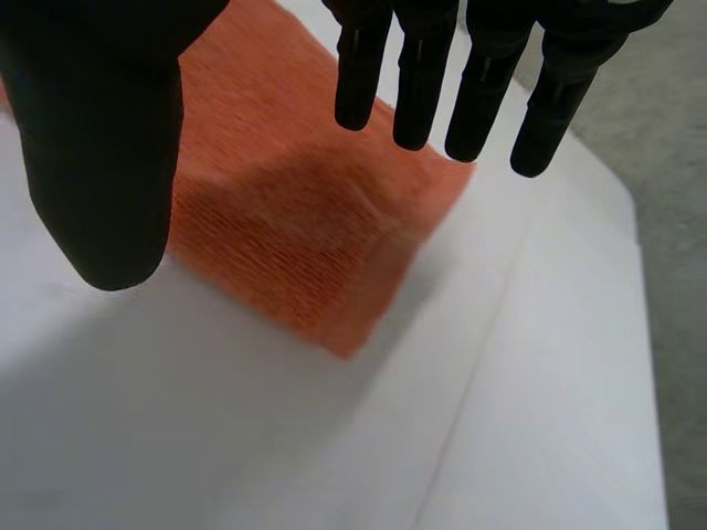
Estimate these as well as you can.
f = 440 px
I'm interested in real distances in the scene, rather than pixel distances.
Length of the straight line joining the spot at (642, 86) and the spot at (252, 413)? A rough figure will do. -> It's about 24 in.
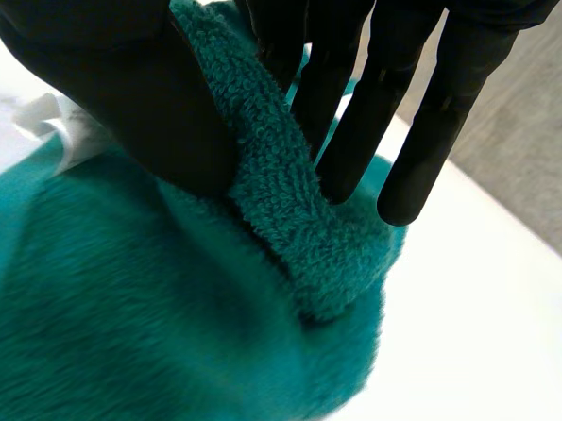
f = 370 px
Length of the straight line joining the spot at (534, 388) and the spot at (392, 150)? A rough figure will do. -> It's about 13 in.
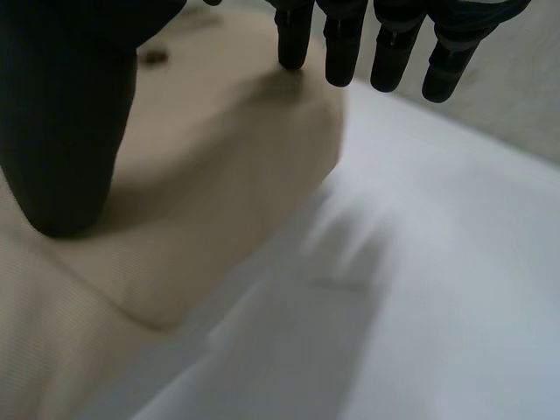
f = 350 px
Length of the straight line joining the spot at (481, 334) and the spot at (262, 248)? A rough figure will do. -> It's about 6 in.
